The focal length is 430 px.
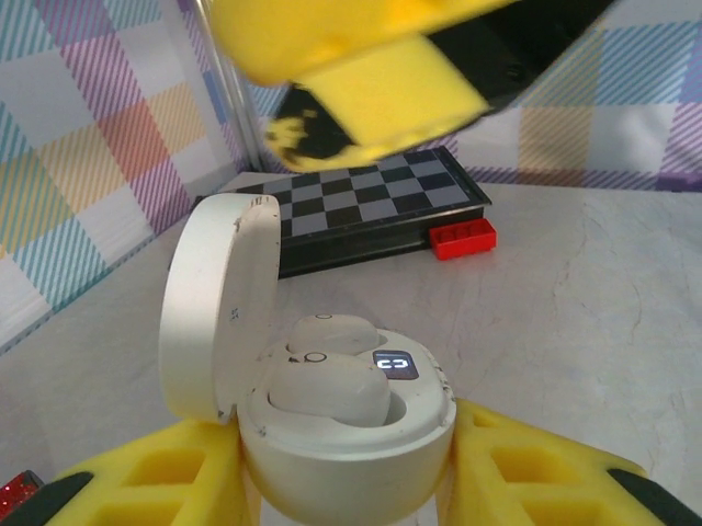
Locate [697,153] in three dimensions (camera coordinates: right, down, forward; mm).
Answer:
(435, -137, 527)

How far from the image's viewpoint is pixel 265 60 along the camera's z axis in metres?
0.064

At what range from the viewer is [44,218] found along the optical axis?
509mm

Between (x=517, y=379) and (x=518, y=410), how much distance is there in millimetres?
28

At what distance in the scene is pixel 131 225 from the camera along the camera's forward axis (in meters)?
0.615

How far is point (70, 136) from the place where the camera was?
20.76 inches

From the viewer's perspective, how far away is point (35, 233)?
19.78 inches

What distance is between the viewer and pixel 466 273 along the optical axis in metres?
0.440

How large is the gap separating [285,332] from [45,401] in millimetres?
231

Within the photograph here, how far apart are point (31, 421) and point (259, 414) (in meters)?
0.425

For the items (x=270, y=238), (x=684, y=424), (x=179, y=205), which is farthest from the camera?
(x=179, y=205)

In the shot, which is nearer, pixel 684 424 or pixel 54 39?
pixel 684 424

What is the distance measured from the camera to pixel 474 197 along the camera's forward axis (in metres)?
0.475

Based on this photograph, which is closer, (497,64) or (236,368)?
(236,368)

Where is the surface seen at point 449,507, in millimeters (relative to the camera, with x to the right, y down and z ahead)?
(18, 41, 72)

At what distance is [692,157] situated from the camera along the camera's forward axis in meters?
0.530

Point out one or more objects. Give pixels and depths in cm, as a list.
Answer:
- open charging case (214,308): 5.7 cm

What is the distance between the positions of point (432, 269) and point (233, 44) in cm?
40.6
